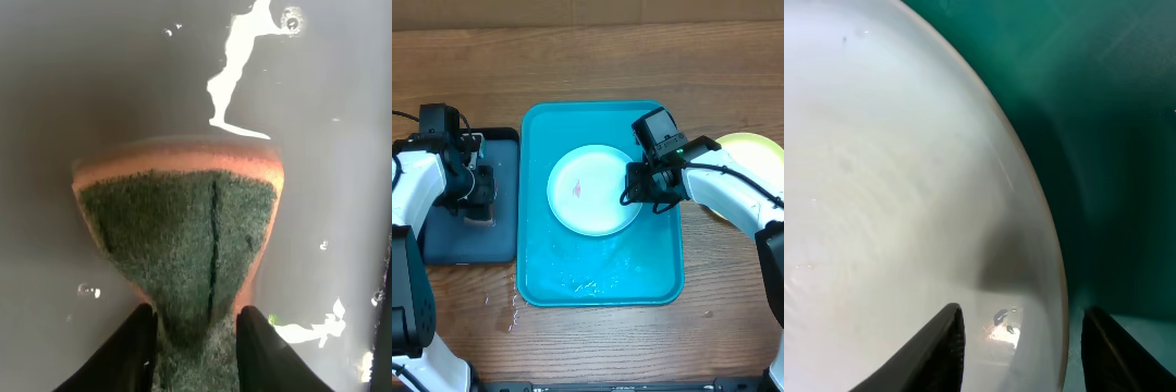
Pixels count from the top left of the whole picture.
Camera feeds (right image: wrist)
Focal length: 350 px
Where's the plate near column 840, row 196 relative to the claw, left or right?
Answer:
left
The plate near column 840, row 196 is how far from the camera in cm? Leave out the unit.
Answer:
11.1
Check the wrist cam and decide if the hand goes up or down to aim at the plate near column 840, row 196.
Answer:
up
